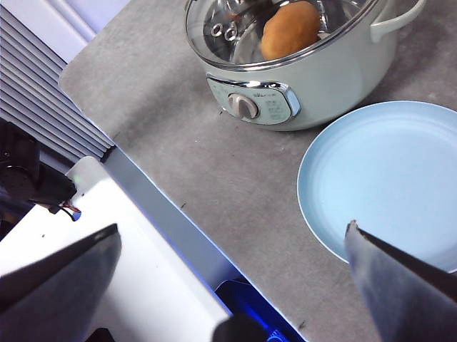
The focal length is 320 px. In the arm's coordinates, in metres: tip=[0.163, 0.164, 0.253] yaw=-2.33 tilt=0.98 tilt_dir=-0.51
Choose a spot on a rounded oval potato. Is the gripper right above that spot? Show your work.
Rounded oval potato: pixel (288, 30)
Spot straight below the gripper: (314, 316)
Error right in the image ≈ 0.022 m (as if seen from straight overhead; perspective puts the point's pixel left of the landing spot)
Error up in the image ≈ 0.294 m
Image right, in the arm's axes = (cos(yaw), sin(yaw)) = (cos(-2.33), sin(-2.33)) = (-0.688, -0.725)
Image up, in the arm's axes = (-sin(yaw), cos(yaw)) = (0.725, -0.688)
Move = error right · image right + error up · image up = 0.022 · (-0.688, -0.725) + 0.294 · (0.725, -0.688) = (0.198, -0.218) m
Target = tip + move = (0.163, 0.164) + (0.198, -0.218) = (0.361, -0.054) m
Length of the move = √(0.198² + (-0.218)²) = 0.294 m
Lined up (within 0.02 m)? 0.294 ≥ 0.02, so no
